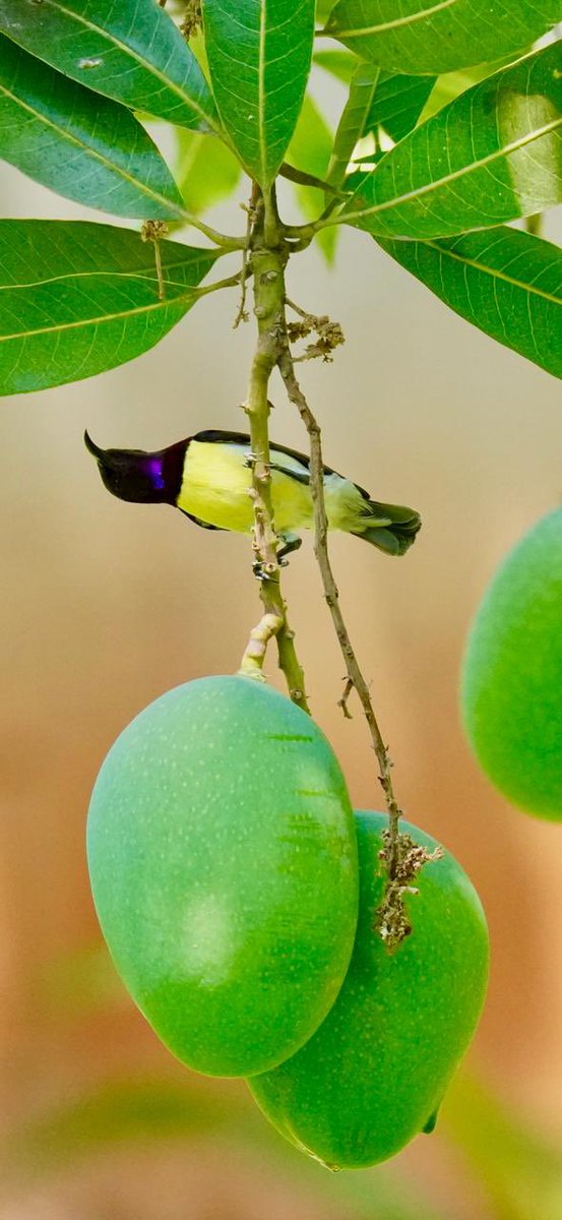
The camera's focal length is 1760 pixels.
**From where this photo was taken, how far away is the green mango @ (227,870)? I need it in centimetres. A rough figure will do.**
37 cm.

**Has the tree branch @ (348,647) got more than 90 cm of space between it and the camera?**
No.

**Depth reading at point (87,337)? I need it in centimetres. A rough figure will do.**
47 cm.

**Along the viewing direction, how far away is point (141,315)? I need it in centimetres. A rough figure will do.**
47 cm.

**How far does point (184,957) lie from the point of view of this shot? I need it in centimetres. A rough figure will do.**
37 cm.

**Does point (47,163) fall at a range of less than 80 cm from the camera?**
Yes.

